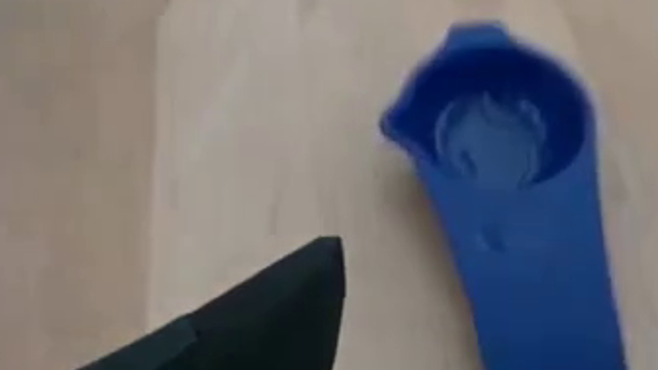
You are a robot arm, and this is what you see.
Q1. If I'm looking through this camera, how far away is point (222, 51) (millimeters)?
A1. 213 millimeters

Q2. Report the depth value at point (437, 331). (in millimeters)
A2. 154 millimeters

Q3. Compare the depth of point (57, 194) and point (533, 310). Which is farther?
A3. Point (57, 194)

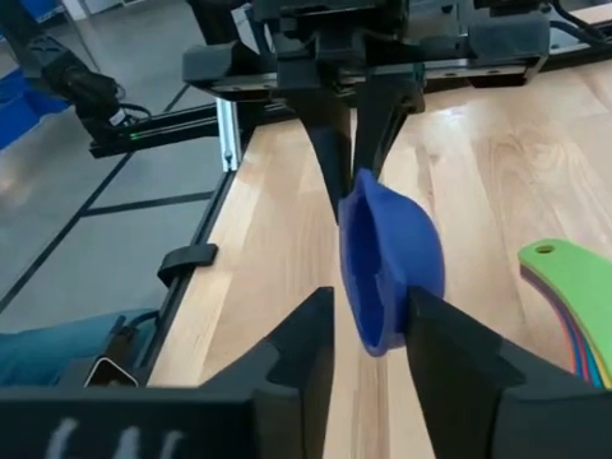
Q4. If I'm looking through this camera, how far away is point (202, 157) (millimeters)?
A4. 2456 millimeters

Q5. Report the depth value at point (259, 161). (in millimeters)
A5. 517 millimeters

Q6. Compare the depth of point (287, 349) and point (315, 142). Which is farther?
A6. Point (315, 142)

